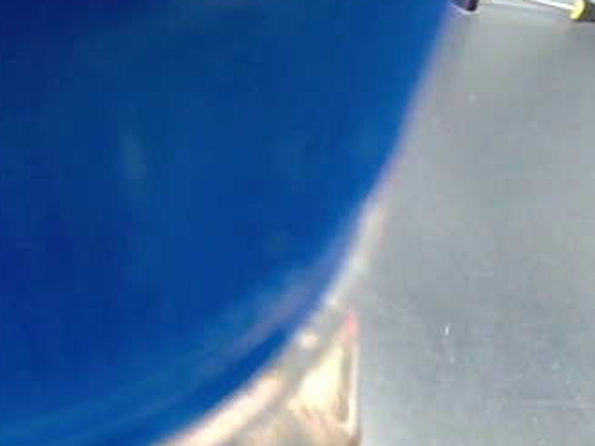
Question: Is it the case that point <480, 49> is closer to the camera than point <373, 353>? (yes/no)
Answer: No.

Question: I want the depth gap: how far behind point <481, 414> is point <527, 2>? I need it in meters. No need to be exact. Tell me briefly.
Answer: 0.26 metres farther.

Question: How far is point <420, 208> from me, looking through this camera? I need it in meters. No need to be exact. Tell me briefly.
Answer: Roughly 0.64 metres from the viewpoint.

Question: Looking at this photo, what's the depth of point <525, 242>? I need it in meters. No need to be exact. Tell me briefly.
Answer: Maybe 0.66 metres.

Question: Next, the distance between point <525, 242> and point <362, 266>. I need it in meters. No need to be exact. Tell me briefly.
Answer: Just about 0.14 metres.

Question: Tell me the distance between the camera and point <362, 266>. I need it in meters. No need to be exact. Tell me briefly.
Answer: Around 0.60 metres.

